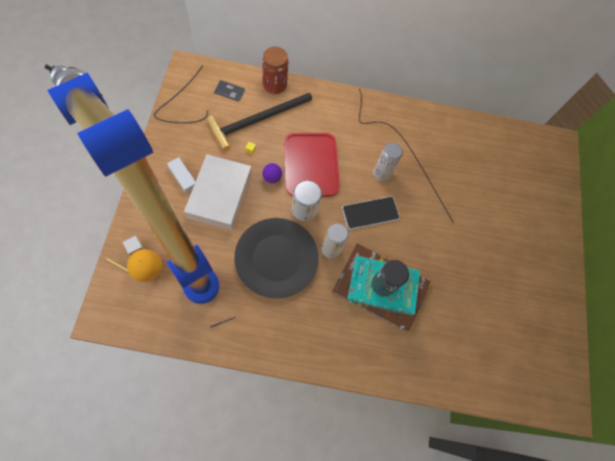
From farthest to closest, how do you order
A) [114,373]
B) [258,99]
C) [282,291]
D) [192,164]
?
1. [114,373]
2. [258,99]
3. [192,164]
4. [282,291]

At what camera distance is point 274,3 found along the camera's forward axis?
141.1 centimetres

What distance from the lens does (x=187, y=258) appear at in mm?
908

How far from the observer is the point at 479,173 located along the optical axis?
1.357 meters

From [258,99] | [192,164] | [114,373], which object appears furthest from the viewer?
[114,373]

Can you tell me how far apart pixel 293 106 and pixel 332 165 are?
0.224 meters

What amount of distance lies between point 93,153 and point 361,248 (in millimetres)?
780

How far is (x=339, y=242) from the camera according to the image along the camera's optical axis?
3.612 feet

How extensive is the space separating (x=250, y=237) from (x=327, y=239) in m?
0.221

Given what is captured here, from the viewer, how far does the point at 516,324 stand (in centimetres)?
120.4

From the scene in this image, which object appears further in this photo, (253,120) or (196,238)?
(253,120)

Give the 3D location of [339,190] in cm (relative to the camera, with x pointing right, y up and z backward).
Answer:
(9.2, 11.5, -129.7)

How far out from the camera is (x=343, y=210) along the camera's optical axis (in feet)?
4.159

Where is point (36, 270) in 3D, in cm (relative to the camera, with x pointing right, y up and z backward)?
(-124.1, -18.2, -206.6)

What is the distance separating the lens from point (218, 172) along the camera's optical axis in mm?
1235

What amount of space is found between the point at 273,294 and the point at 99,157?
0.649m

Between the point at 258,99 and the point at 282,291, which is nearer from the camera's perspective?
the point at 282,291

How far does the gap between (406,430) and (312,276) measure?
1.155m

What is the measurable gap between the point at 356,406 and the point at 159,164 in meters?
1.343

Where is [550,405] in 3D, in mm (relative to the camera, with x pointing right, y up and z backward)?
(611, -441, -1137)

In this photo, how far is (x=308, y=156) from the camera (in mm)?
1325

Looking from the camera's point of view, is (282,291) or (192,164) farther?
(192,164)

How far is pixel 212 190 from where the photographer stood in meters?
1.215
